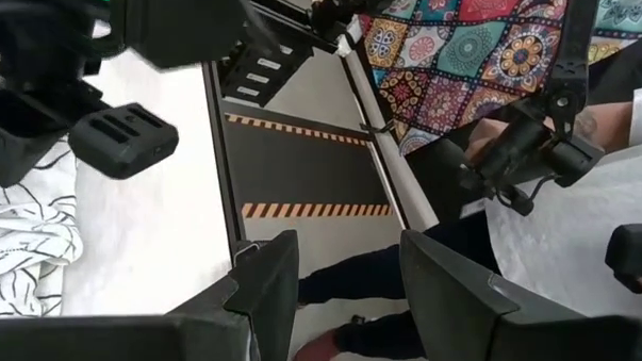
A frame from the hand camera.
### farther from camera: point 198,99 than point 348,105? Answer yes or no.
no

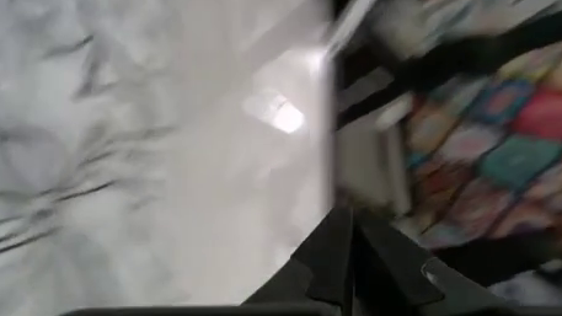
### farther from camera: point 546,1 than point 372,63? Answer yes or no.
yes

